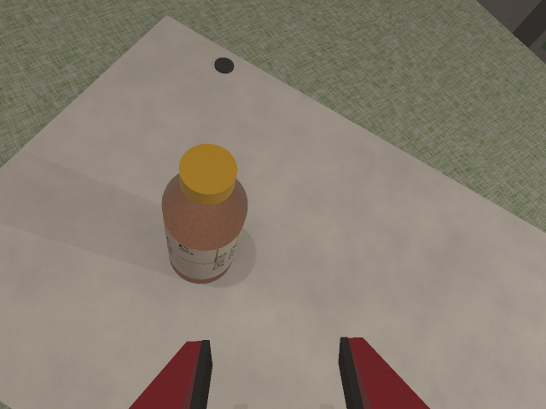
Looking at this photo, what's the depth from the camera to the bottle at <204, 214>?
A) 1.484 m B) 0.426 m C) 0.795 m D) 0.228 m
D)
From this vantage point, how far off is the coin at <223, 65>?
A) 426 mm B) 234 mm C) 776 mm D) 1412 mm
A)
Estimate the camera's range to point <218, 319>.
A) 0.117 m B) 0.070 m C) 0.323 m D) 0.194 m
C)
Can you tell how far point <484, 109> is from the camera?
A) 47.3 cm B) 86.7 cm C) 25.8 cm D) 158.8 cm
A)
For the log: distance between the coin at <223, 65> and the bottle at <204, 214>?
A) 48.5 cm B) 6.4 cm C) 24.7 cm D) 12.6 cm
C)
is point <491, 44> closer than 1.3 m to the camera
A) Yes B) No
A)
